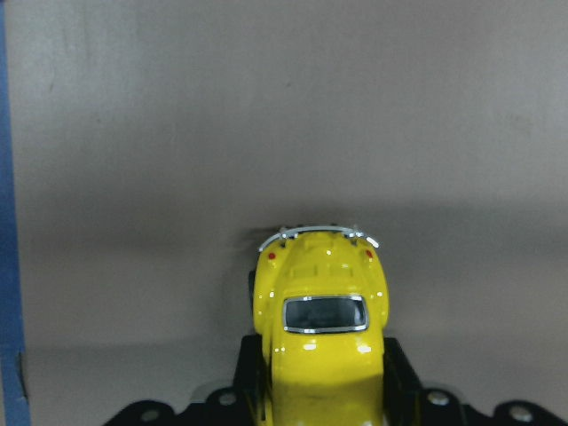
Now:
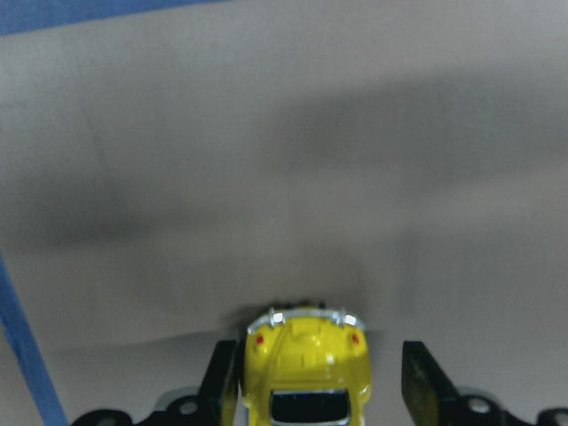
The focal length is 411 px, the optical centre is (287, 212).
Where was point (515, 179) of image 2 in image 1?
[518, 111]
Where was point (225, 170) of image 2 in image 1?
[245, 44]
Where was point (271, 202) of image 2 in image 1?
[282, 87]
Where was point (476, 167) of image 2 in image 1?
[483, 91]
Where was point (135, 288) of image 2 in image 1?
[126, 154]
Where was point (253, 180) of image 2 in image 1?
[269, 60]
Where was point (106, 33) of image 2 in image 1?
out of view
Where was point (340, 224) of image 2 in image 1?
[346, 124]
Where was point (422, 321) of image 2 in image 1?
[412, 249]
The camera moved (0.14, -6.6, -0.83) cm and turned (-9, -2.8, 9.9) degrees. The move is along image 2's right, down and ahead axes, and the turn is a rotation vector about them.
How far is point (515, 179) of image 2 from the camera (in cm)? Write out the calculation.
Same point in image 1: (518, 111)
Lens distortion: small
With the camera's turn undone = (518, 111) rotated by (9, 2.8, -9.9) degrees = (532, -10)
Parallax in y = -10 - 179 = -189 px
Pixels from centre = -10 - 212 = -222 px
Depth = (focal length × move down - pixels from centre × move ahead) / parallax = (411 × (-6.6) - (-222) × (-0.83)) / (-189) = (-2712.6 - 184.26) / (-189) = -2896.86 / (-189) = 15.3 cm
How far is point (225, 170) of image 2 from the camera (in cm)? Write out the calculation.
Same point in image 1: (245, 44)
Lens distortion: small
With the camera's turn undone = (245, 44) rotated by (9, 2.8, -9.9) degrees = (226, -27)
Parallax in y = -27 - 170 = -197 px
Pixels from centre = -27 - 212 = -239 px
Depth = (focal length × move down - pixels from centre × move ahead) / parallax = (411 × (-6.6) - (-239) × (-0.83)) / (-197) = (-2712.6 - 198.37) / (-197) = -2910.97 / (-197) = 14.8 cm
